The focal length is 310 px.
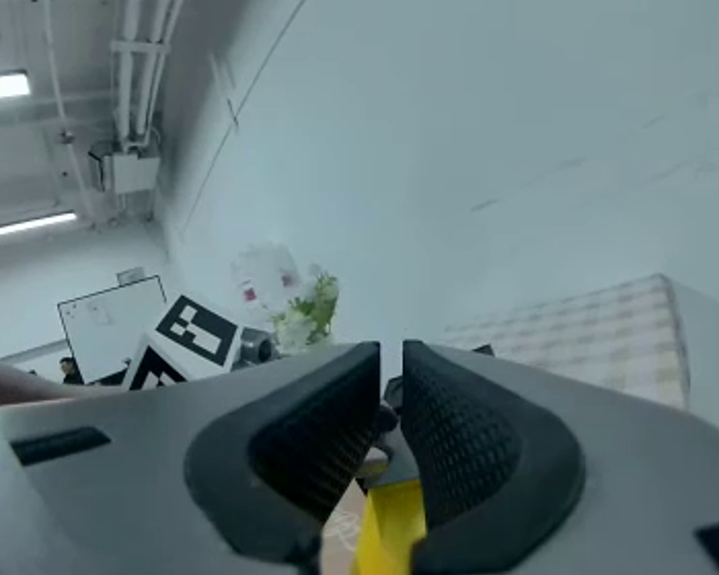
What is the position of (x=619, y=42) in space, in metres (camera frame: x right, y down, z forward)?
(0.536, -0.461, 0.368)

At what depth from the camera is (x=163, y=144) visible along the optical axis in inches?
126.11

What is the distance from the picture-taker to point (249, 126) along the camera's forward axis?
156.1cm

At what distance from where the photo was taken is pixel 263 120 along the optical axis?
4.671ft

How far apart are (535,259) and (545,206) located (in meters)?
0.145

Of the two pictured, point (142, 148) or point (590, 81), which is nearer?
point (590, 81)

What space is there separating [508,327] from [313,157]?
0.998m

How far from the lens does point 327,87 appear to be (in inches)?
40.13

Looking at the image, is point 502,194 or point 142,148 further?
point 142,148

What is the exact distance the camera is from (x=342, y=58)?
911mm

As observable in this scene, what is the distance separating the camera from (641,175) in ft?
1.539

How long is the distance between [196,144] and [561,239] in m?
2.723

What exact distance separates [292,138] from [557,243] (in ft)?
3.848

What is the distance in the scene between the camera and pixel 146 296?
3.324 meters

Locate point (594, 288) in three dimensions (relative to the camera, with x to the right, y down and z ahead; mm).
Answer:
(559, 35, 645)

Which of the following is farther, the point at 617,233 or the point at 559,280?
the point at 559,280

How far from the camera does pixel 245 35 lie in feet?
4.251
